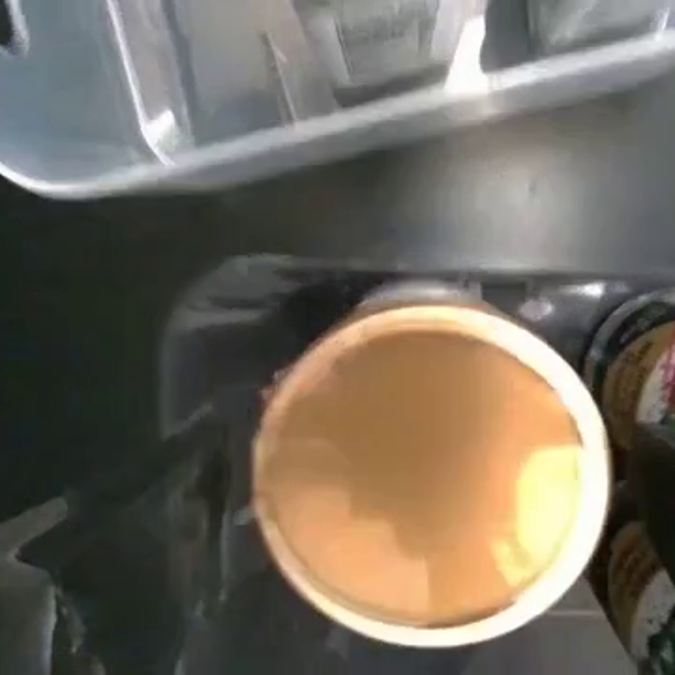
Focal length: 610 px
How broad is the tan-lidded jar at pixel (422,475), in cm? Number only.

5.6

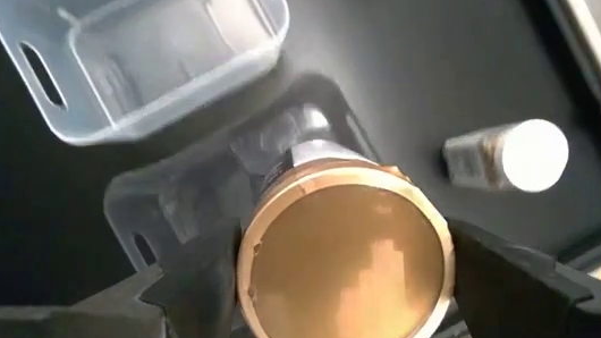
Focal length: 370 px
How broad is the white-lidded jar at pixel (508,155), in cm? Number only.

4.7

